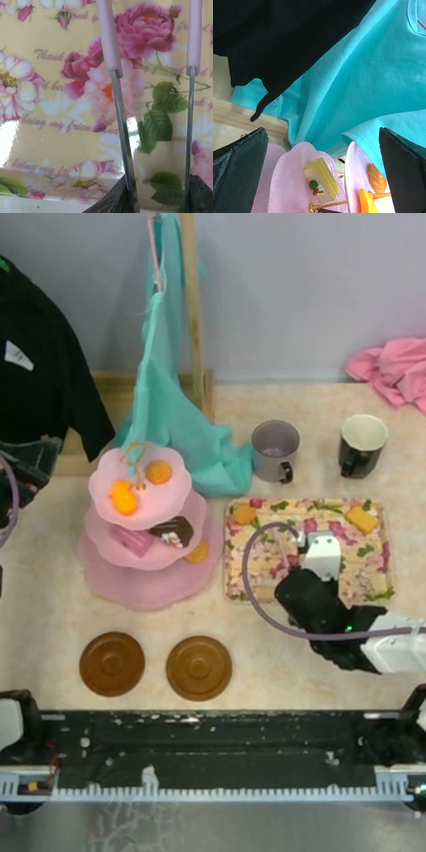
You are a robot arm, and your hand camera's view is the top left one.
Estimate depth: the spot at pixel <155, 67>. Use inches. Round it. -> 6 inches
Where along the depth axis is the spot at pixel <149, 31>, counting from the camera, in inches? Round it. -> 7 inches
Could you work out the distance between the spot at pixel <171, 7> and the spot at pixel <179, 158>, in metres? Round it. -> 0.08 metres
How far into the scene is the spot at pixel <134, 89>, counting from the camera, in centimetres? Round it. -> 16 centimetres
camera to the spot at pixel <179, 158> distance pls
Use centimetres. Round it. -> 16 centimetres
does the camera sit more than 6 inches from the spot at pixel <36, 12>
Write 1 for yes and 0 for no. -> 1
